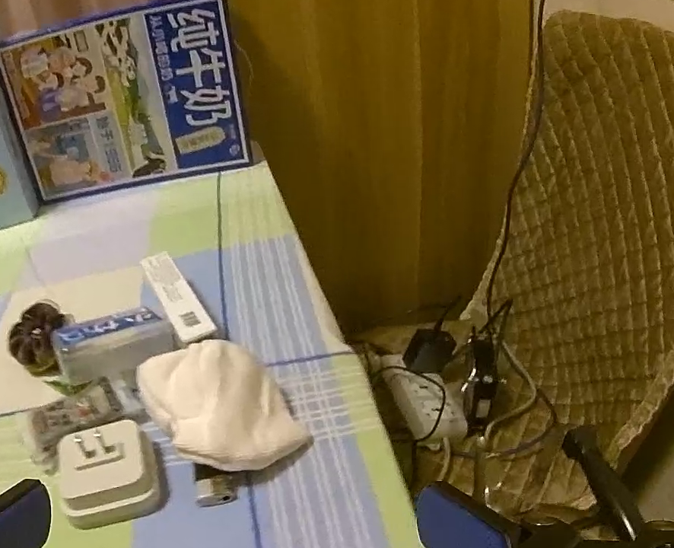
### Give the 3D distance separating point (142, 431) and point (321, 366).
14.2 cm.

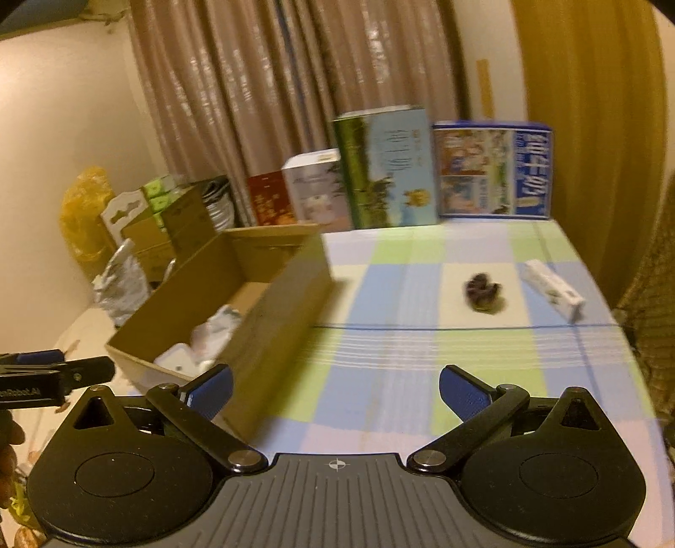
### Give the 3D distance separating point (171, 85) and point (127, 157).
54.0 cm.

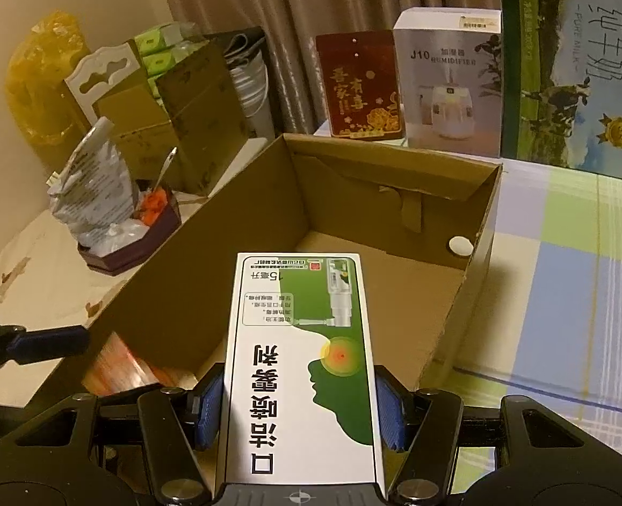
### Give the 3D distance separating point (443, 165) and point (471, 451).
22.4 cm.

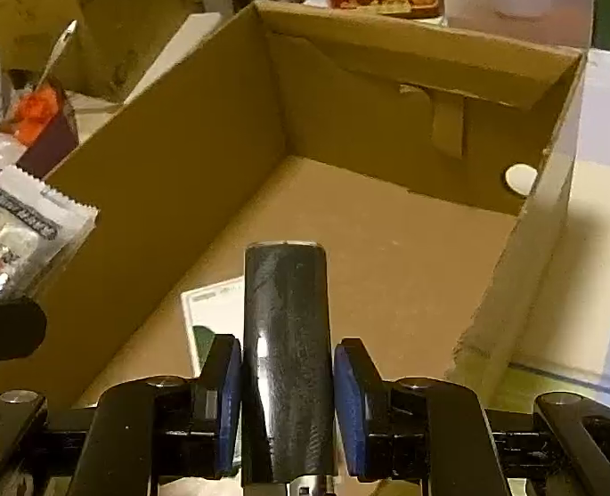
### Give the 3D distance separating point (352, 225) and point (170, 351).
14.4 cm.

